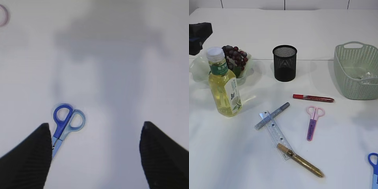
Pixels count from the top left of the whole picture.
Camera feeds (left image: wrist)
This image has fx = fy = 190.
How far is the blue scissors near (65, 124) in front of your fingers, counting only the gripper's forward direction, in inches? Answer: Approx. 6.4 in.
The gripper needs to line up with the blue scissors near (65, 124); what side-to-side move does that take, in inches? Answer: 1.8 in to the left.
